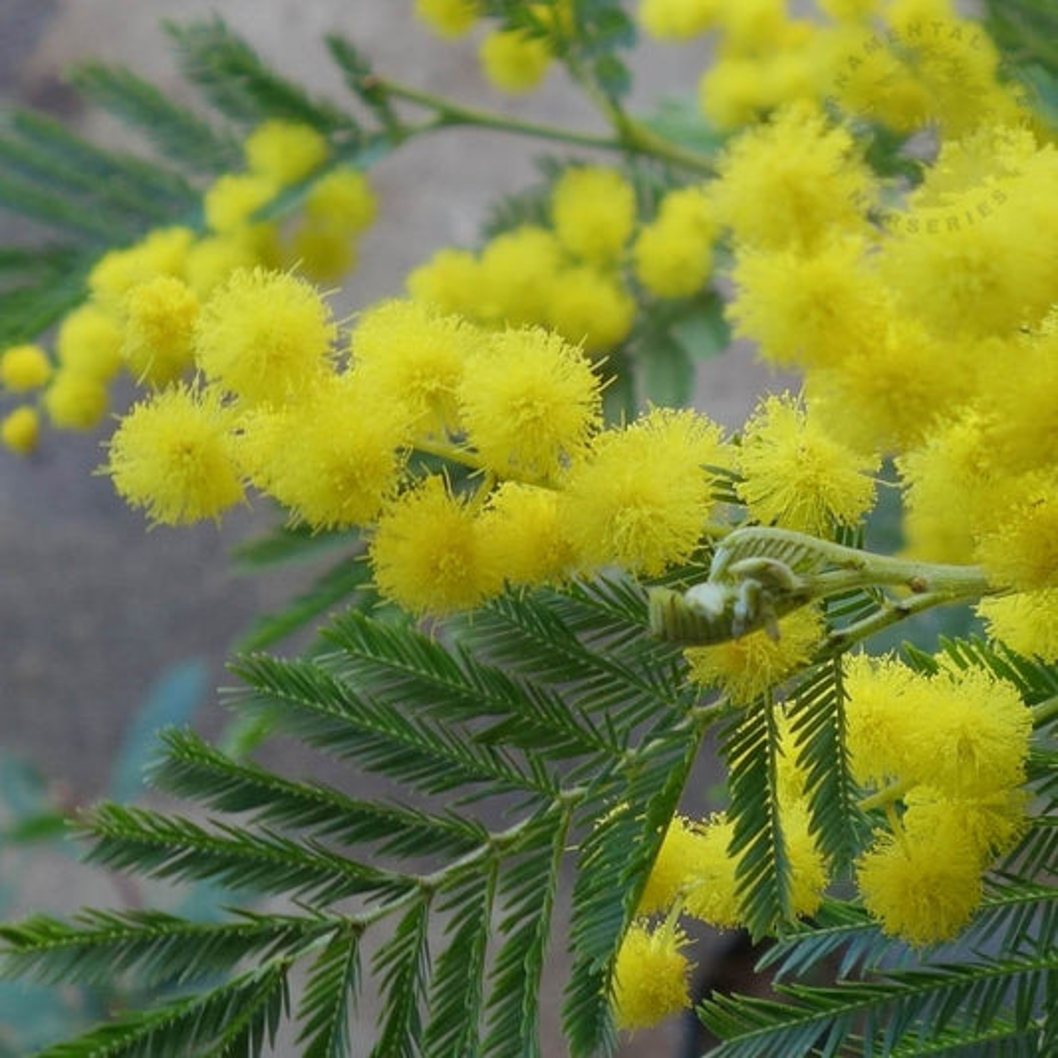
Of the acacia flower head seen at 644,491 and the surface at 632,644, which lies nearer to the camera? acacia flower head seen at 644,491
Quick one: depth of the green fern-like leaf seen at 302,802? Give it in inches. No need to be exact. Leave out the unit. 7
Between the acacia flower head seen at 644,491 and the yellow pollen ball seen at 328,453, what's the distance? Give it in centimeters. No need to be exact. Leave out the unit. 2
